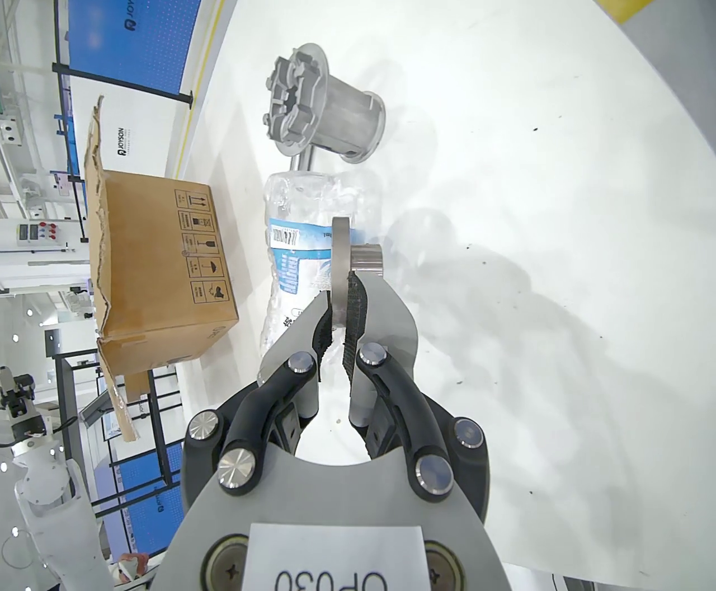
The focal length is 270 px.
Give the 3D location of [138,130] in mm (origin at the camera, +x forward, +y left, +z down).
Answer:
(2769, 2214, -1694)

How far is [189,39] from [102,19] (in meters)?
0.661

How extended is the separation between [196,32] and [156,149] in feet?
4.510

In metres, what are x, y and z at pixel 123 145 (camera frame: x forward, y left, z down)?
(2.861, 2.451, -1.583)

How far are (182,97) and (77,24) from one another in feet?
3.089

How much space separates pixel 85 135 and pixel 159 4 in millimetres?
1570

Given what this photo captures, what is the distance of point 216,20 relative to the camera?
2037 mm

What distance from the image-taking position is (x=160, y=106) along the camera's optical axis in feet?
8.620

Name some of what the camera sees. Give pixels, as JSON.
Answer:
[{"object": "grey flanged metal disc", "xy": [339, 252]}, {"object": "clear plastic bottle", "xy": [299, 252]}]

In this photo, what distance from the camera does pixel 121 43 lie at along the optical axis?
6.678 ft

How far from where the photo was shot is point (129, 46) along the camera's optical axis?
2079 mm

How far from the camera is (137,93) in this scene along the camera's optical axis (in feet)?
8.006

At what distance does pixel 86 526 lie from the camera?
477 mm

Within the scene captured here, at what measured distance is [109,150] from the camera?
2.853 meters

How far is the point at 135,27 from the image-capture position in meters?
1.970
